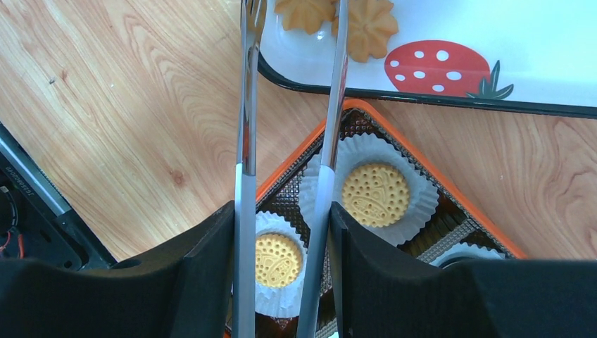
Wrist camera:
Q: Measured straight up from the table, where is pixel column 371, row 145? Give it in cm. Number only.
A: 1.6
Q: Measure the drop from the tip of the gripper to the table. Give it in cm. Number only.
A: 9.2
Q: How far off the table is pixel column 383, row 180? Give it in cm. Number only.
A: 1.5
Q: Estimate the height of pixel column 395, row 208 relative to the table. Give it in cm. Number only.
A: 1.7
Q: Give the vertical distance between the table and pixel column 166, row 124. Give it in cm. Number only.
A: 0.0
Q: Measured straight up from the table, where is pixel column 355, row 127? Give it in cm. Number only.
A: 2.4
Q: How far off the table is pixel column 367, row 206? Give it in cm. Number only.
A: 1.6
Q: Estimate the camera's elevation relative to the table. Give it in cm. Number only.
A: 22.8
